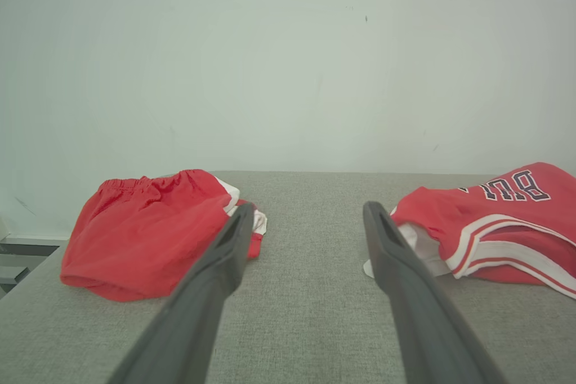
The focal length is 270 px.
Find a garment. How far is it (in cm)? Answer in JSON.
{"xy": [151, 220], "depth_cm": 28.2}
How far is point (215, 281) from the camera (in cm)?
7.6
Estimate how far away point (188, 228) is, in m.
0.235
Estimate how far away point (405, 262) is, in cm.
7.8
